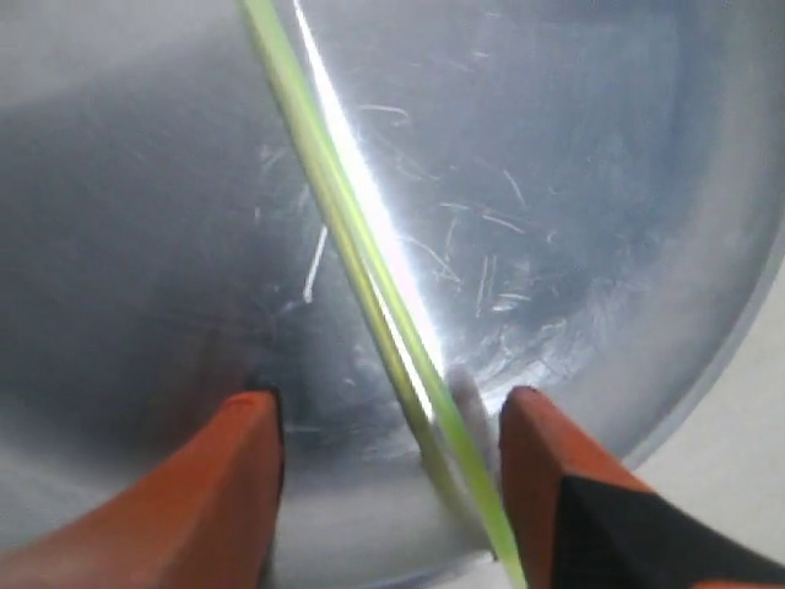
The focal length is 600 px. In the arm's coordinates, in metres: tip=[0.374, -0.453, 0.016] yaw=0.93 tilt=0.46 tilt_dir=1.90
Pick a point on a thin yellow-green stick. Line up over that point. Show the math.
Thin yellow-green stick: pixel (347, 246)
Where the gripper would land: (381, 413)
Offset right in the image: about -0.007 m
Offset up in the image: about 0.037 m
Image right, in the arm's axes = (cos(yaw), sin(yaw)) = (cos(0.93), sin(0.93)) = (0.598, 0.802)
Image up, in the arm's axes = (-sin(yaw), cos(yaw)) = (-0.802, 0.598)
Move = offset right * image right + offset up * image up = -0.007 * (0.598, 0.802) + 0.037 * (-0.802, 0.598) = (-0.034, 0.017) m
Goal = tip + move = (0.374, -0.453) + (-0.034, 0.017) = (0.340, -0.436) m
Length of the move = sqrt((-0.034)^2 + 0.017^2) = 0.038 m
Lined up to begin with (within 0.02 m)? 0.038 >= 0.02, so no
